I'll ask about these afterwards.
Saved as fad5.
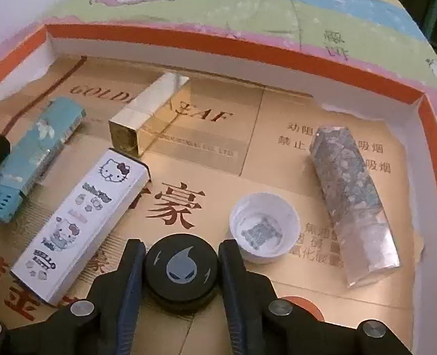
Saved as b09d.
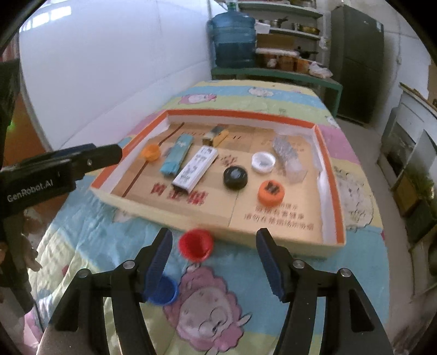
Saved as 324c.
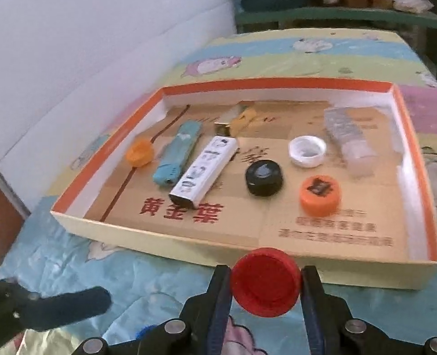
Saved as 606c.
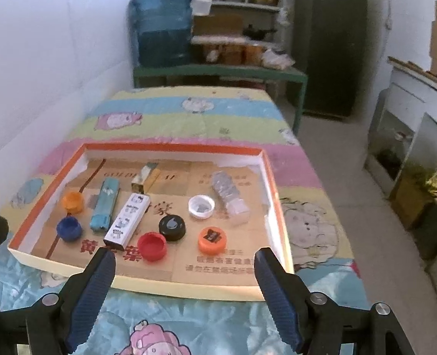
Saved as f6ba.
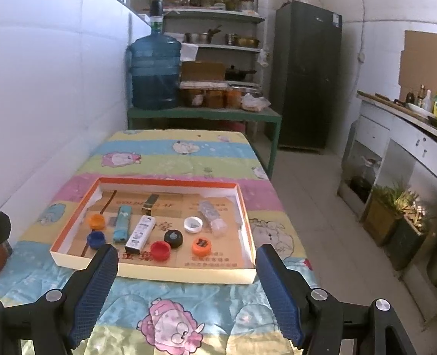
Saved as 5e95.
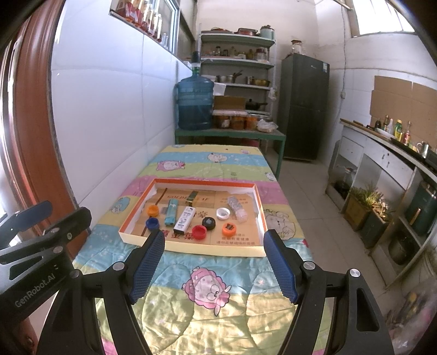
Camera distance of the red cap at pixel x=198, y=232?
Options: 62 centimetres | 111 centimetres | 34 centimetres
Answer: 34 centimetres
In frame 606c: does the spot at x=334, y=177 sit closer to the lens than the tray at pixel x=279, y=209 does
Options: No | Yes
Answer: No
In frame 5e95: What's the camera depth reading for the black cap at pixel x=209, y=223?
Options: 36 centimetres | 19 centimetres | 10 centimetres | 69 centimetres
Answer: 36 centimetres
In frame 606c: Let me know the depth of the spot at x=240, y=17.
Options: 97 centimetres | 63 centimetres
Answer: 97 centimetres
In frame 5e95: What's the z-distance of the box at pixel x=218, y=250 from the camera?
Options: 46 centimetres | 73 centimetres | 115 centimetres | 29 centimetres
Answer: 29 centimetres
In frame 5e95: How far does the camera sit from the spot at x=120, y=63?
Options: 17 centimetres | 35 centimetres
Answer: 35 centimetres
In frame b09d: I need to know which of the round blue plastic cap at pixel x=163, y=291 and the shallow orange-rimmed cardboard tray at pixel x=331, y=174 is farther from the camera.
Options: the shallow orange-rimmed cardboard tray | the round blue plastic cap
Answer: the shallow orange-rimmed cardboard tray
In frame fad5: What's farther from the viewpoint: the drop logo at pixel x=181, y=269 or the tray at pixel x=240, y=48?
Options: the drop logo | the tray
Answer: the tray
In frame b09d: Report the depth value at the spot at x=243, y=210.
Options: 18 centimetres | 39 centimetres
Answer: 18 centimetres
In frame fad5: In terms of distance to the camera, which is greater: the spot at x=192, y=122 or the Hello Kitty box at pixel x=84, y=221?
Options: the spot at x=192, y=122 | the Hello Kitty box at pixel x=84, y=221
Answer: the spot at x=192, y=122
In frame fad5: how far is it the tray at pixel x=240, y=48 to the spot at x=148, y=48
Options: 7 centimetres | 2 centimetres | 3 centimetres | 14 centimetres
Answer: 7 centimetres
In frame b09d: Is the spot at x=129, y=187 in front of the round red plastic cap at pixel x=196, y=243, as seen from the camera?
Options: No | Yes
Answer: No
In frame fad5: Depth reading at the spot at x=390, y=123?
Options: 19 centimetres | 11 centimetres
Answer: 19 centimetres
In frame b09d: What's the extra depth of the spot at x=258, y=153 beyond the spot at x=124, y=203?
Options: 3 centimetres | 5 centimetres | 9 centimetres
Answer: 5 centimetres
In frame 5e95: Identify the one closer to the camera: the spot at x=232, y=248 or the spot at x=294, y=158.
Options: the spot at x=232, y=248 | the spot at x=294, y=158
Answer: the spot at x=232, y=248
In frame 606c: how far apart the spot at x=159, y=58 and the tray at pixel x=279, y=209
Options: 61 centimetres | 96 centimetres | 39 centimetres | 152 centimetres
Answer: 96 centimetres
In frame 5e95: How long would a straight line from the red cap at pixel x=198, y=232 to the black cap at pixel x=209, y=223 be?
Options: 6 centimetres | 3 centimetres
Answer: 3 centimetres
